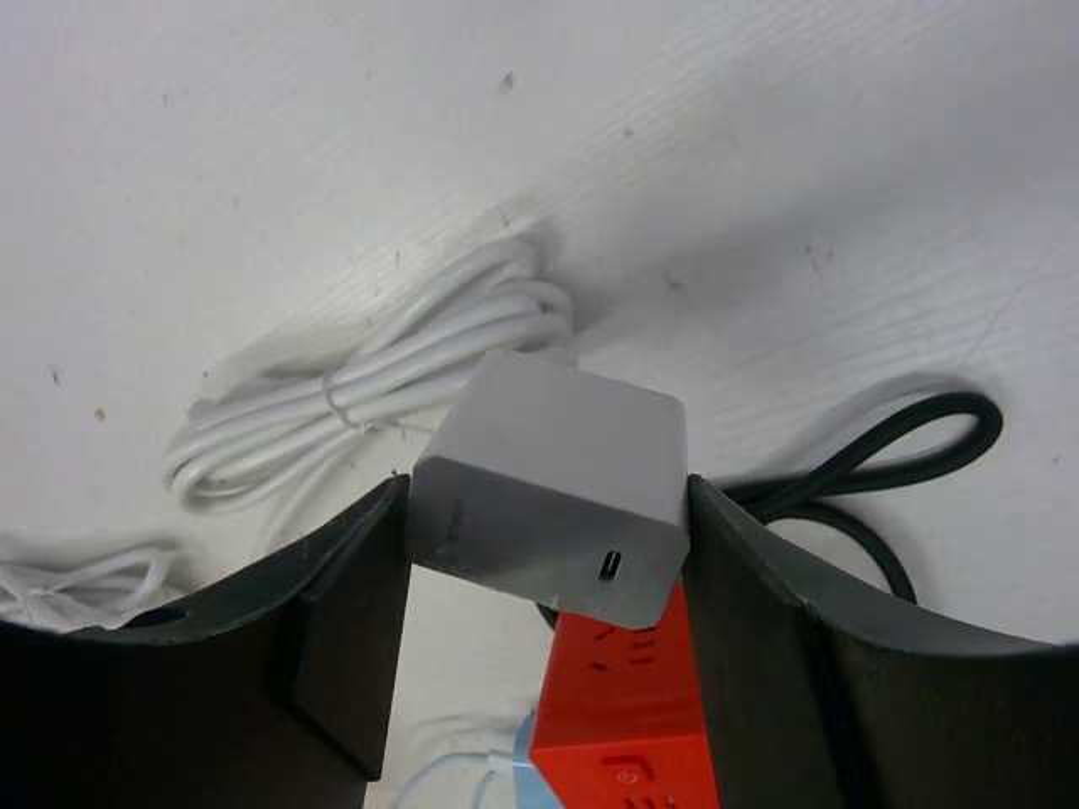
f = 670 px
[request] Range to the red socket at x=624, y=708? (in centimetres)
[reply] 19.6
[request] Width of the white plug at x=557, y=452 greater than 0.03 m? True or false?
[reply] True
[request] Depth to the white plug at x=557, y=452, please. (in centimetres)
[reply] 13.3
